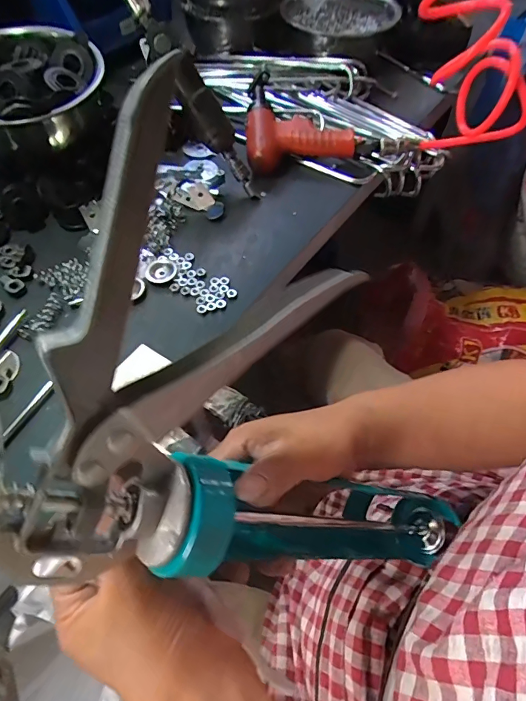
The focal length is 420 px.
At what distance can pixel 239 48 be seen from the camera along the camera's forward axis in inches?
28.94

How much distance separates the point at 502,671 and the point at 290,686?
0.285m

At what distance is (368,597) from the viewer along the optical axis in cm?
32.9

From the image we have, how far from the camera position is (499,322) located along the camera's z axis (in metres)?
0.961

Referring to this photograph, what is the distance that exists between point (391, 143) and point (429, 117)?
311 mm

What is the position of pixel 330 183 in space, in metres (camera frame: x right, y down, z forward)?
(0.091, -0.226, 0.569)

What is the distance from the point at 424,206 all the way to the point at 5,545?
1333 mm

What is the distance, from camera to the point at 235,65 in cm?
72.9

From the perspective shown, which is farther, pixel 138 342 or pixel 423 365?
pixel 423 365

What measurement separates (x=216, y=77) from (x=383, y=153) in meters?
0.361

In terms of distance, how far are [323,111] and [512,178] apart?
0.774 metres

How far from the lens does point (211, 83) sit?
72.0 cm

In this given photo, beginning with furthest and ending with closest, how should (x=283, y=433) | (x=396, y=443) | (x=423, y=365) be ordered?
(x=423, y=365) > (x=396, y=443) > (x=283, y=433)

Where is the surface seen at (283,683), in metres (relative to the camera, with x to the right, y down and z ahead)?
(0.019, 0.300, 0.379)

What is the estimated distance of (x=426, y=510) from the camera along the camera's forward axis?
0.346 metres

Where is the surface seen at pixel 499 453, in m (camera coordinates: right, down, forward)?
(0.174, 0.076, 0.310)

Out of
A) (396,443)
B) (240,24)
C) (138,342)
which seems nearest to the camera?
(396,443)

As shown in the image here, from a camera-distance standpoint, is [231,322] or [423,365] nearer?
[231,322]

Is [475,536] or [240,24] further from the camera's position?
[240,24]

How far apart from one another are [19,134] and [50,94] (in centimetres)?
5.9

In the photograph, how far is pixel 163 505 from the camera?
18.6 centimetres

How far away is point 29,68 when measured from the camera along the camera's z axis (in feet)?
1.573

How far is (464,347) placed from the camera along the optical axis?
91.8cm
